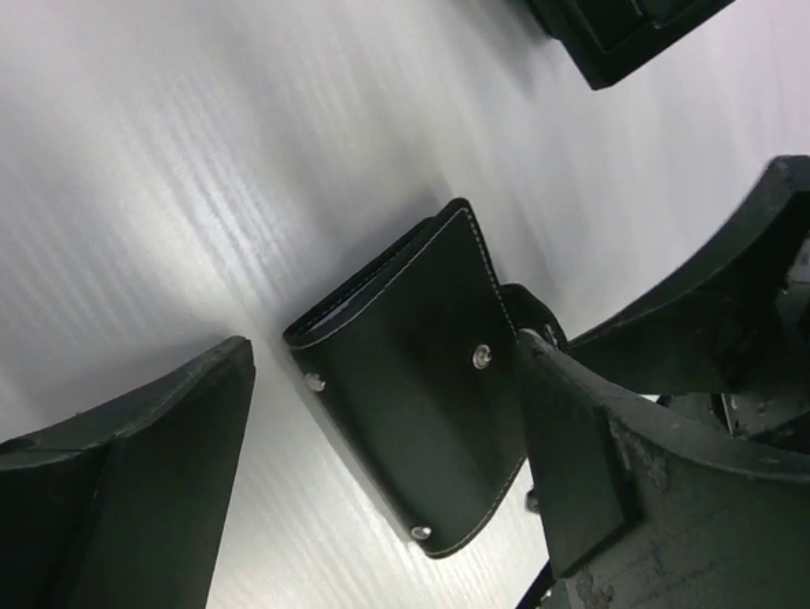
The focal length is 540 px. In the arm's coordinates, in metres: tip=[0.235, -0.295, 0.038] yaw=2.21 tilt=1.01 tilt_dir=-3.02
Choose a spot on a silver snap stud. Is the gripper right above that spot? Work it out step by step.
Silver snap stud: at (482, 358)
Going straight down, the gripper lands at: (355, 343)
Gap right in the image ≈ 0.055 m
Gap up in the image ≈ -0.011 m
Image right, in the arm's axes = (cos(yaw), sin(yaw)) = (cos(2.21), sin(2.21)) = (-0.597, 0.803)
Image up, in the arm's axes = (-sin(yaw), cos(yaw)) = (-0.803, -0.597)
Move = gap right × image right + gap up × image up = 0.055 × (-0.597, 0.803) + (-0.011) × (-0.803, -0.597) = (-0.024, 0.051) m
Goal = tip + move = (0.235, -0.295) + (-0.024, 0.051) = (0.211, -0.244) m
Length of the move = √((-0.024)² + 0.051²) = 0.056 m
Lined up (within 0.02 m)? 0.056 ≥ 0.02, so no
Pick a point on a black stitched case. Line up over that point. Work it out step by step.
Black stitched case: at (405, 353)
Going straight down, the gripper lands at: (355, 343)
Gap right in the image ≈ 0.019 m
Gap up in the image ≈ -0.006 m
Image right, in the arm's axes = (cos(yaw), sin(yaw)) = (cos(2.21), sin(2.21)) = (-0.597, 0.803)
Image up, in the arm's axes = (-sin(yaw), cos(yaw)) = (-0.803, -0.597)
Move = gap right × image right + gap up × image up = 0.019 × (-0.597, 0.803) + (-0.006) × (-0.803, -0.597) = (-0.007, 0.019) m
Goal = tip + move = (0.235, -0.295) + (-0.007, 0.019) = (0.228, -0.276) m
Length of the move = √((-0.007)² + 0.019²) = 0.02025 m
Lined up before moving (within 0.02 m)? 0.02025 ≥ 0.02, so no
